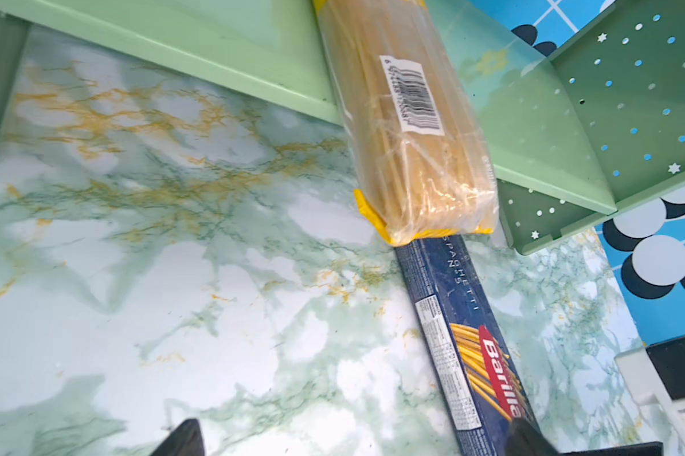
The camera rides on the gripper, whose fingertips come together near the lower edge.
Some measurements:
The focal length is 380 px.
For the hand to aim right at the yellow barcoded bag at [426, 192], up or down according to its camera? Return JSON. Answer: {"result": "up"}
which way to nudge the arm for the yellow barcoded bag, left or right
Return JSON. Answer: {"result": "right"}
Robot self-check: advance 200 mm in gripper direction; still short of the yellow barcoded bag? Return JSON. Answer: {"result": false}
